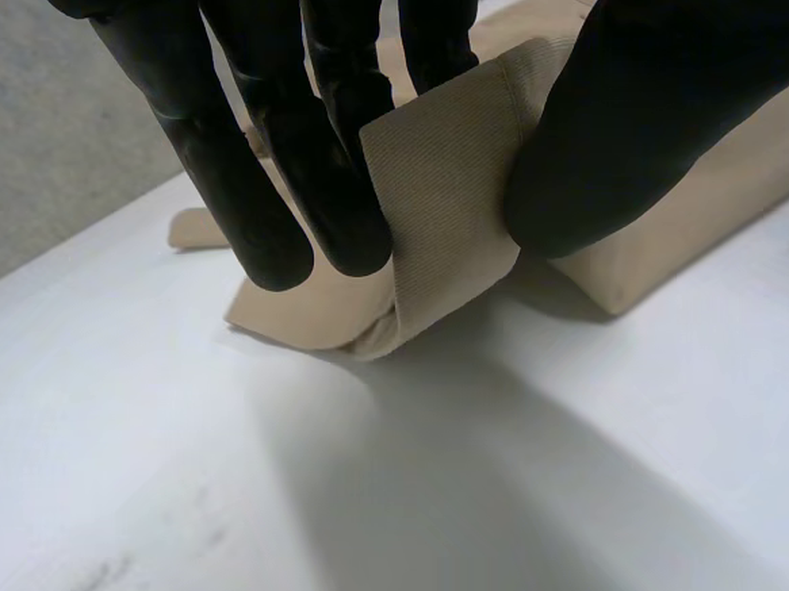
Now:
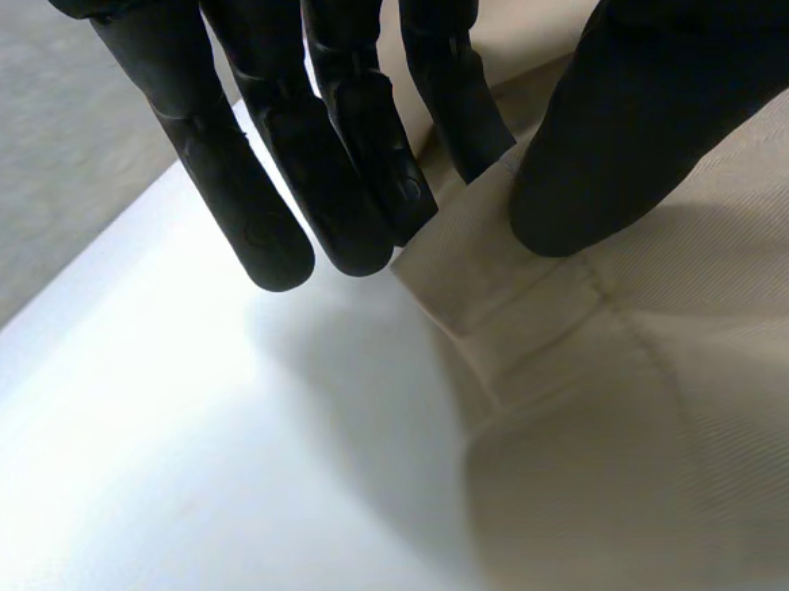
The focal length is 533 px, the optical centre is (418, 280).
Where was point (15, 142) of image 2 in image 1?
[135, 109]
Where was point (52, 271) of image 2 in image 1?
[134, 195]
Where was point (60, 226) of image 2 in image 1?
[147, 168]
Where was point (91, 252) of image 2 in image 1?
[161, 189]
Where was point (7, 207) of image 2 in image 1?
[119, 148]
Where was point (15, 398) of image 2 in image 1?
[99, 260]
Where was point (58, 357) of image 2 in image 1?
[127, 244]
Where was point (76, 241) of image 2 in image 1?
[154, 180]
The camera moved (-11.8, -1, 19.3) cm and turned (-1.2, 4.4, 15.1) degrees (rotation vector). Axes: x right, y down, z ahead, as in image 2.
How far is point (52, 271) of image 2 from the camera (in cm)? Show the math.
Same point in image 1: (134, 195)
Lens distortion: small
With the camera's turn undone = (134, 195) rotated by (1.2, -4.4, -15.1) degrees = (64, 266)
Disparity in x = 64 - 52 = 12 px
Pixels from centre = 64 - 418 = -354 px
Depth = (focal length * move right - pixels from centre * move ahead) / disparity = (533 * (-11.8) - (-354) * 19.3) / 12 = (-6289.4 - (-6832.2)) / 12 = 542.8 / 12 = 45.2 cm
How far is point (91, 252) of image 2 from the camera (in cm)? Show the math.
Same point in image 1: (161, 189)
Lens distortion: small
With the camera's turn undone = (161, 189) rotated by (1.2, -4.4, -15.1) degrees = (91, 252)
Disparity in x = 91 - 91 = 0 px, too small to triangulate
Depth: about 43.1 cm
